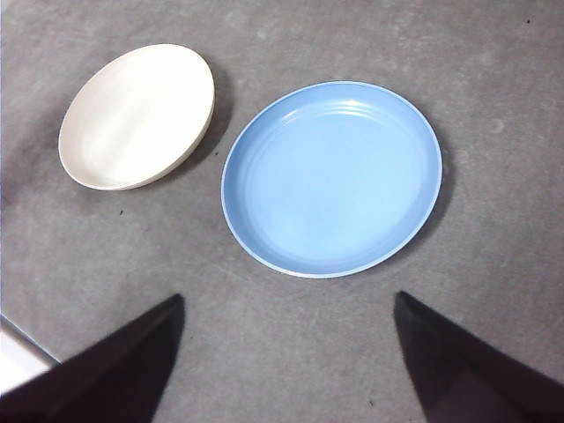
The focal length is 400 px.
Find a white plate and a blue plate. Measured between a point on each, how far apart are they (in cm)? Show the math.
White plate: at (137, 115), depth ~ 48.2 cm
Blue plate: at (330, 178), depth ~ 37.7 cm
Gap in the image plane ~ 23.9 cm
Depth gap = 48.2 - 37.7 = 10.5 cm
Distance = sqrt(gap in the image plane**2 + depth gap**2) = sqrt(23.9**2 + 10.5**2) = 26.1 cm
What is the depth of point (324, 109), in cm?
40.6
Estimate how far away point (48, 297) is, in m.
0.414
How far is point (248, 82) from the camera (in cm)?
46.5
